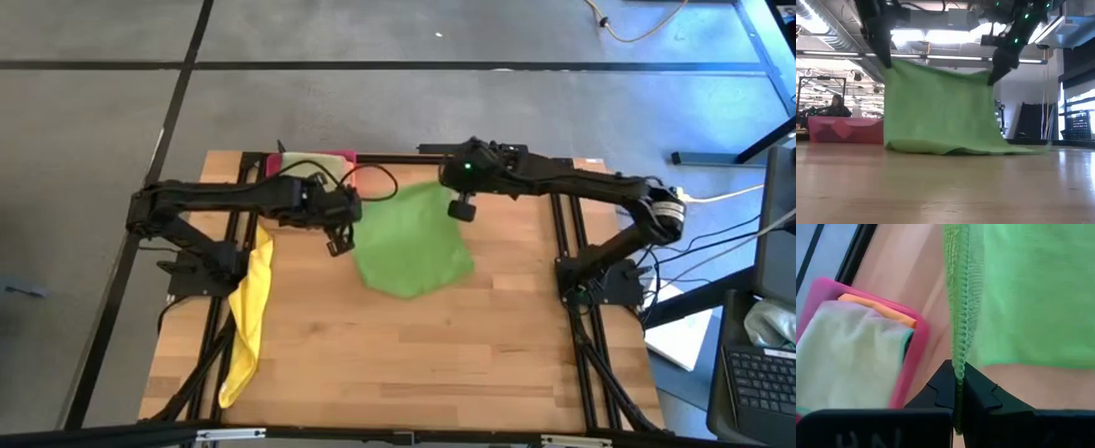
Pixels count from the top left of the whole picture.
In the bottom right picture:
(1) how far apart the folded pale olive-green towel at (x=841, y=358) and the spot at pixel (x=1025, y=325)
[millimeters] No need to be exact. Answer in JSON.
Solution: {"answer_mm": 258}
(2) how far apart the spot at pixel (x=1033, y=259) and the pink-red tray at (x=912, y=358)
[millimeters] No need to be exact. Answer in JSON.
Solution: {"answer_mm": 208}
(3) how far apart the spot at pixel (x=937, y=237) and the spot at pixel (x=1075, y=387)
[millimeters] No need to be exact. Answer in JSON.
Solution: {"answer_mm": 284}
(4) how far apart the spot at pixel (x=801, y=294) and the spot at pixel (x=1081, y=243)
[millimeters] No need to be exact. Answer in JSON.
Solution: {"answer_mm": 1569}
